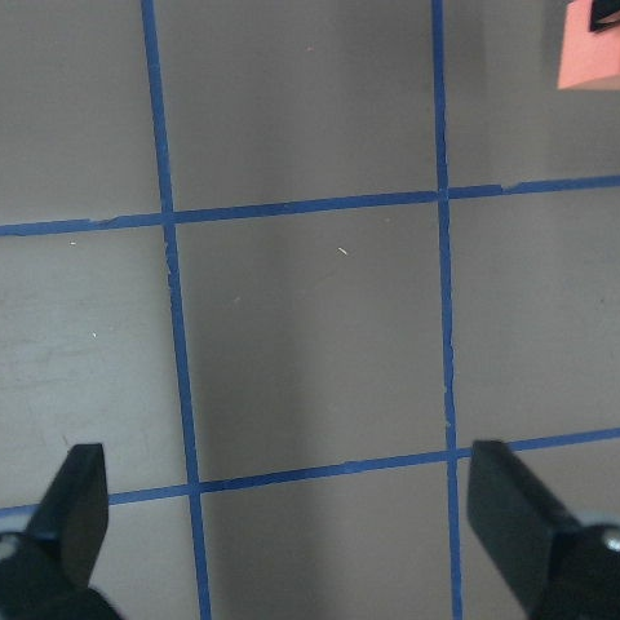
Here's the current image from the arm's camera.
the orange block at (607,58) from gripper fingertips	326 millimeters
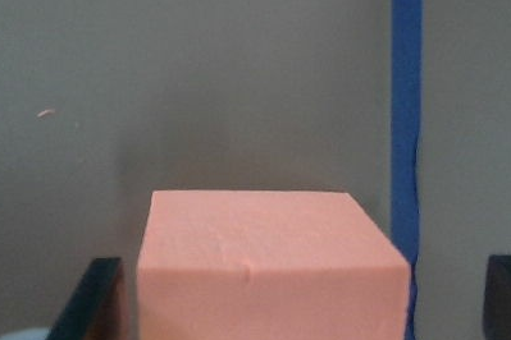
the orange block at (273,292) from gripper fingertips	29 millimeters
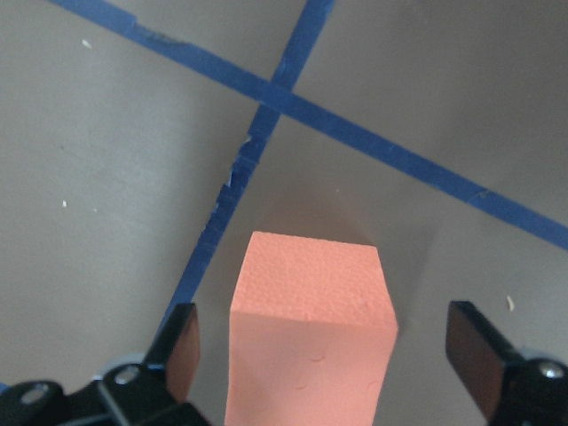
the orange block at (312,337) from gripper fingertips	15 millimeters
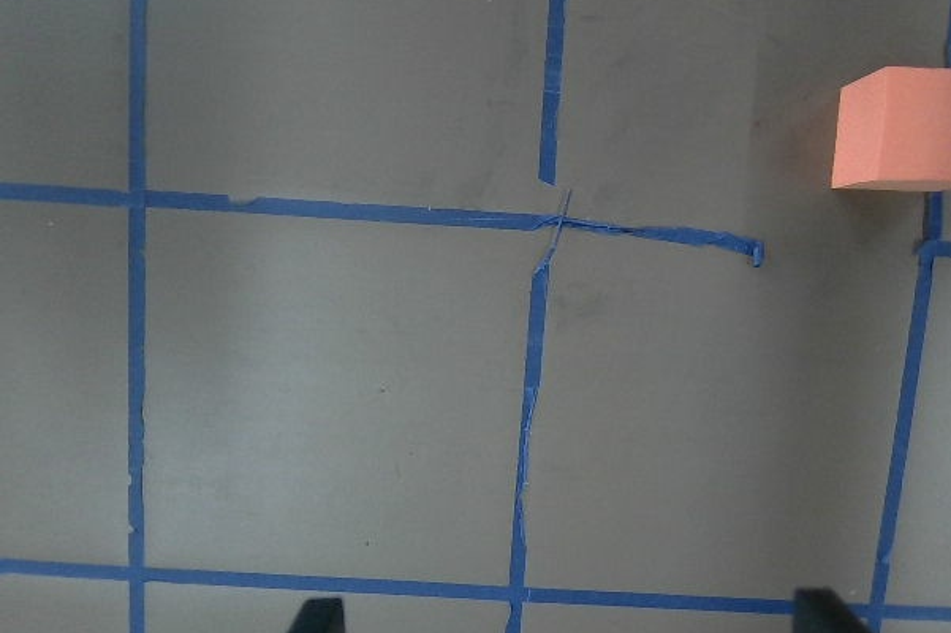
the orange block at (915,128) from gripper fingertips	343 millimeters
